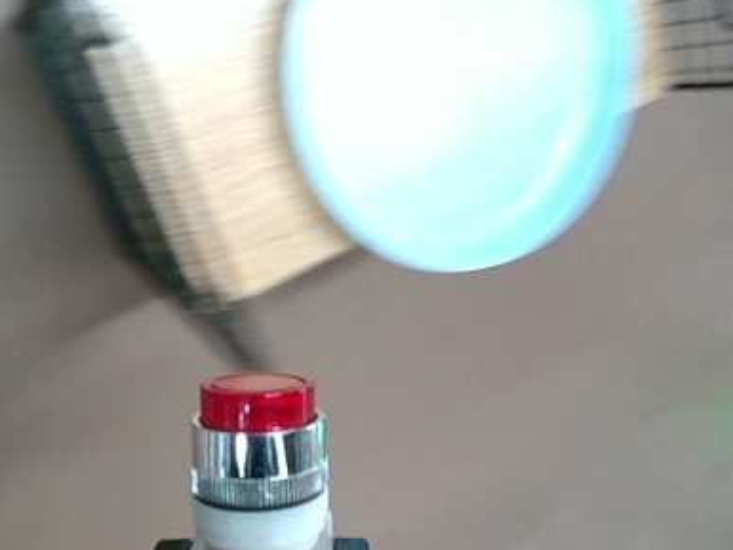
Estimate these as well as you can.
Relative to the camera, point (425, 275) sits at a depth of 57 cm.
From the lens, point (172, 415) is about 50 cm away.
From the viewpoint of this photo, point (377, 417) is 58 cm away.
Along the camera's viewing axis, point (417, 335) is 58 cm out.
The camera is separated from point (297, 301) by 53 cm.
